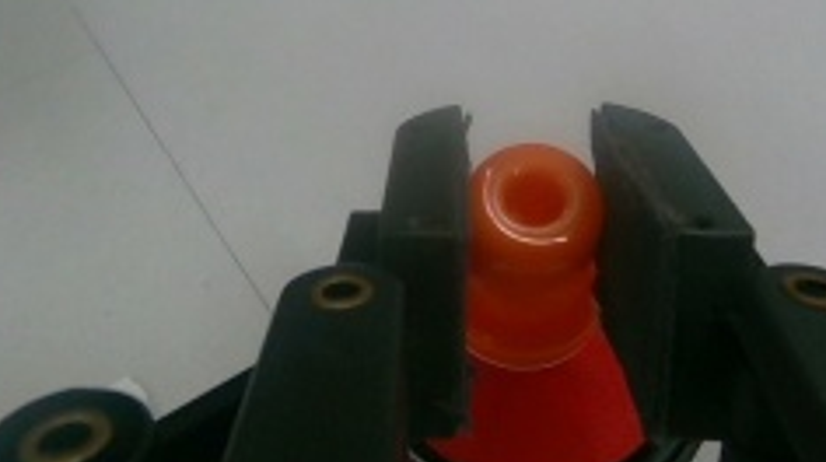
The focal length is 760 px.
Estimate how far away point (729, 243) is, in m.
0.074
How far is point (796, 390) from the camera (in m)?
0.060
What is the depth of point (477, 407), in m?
0.131
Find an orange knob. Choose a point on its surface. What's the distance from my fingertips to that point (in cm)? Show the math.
Where the fingertips would meet: pixel (523, 187), depth: about 11.2 cm
Orange knob: pixel (533, 190), depth: about 9.6 cm
Forward = object depth - fingertip depth = 9.6 - 11.2 = -1.6 cm
Right of the fingertips: about 0.0 cm
Down from the fingertips: about -0.1 cm
Straight-line distance = sqrt(forward^2 + right^2 + down^2) = sqrt((-1.6)^2 + 0.0^2 + (-0.1)^2) = 1.6 cm
